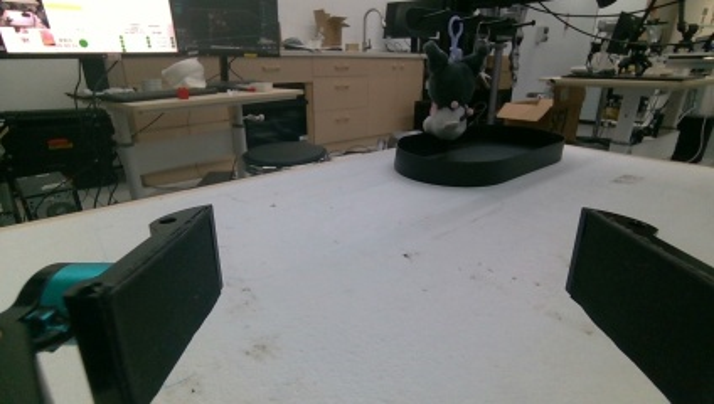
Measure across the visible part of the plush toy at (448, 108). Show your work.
Real size ≈ 11.1 cm
Edges: (445, 139), (454, 62)
Apparent size = √((454 − 445)² + (139 − 62)²) = 78 px
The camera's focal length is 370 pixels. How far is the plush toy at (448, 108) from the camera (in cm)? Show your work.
Depth = focal length × real size / apparent size = 370 × 11.1 / 78 = 52.7 cm
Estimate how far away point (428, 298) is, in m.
0.22
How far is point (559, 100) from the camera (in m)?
2.14
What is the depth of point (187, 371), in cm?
17.0
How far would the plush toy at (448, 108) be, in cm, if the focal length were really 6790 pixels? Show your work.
Depth = focal length × real size / apparent size = 6790 × 11.1 / 78 = 966.3 cm
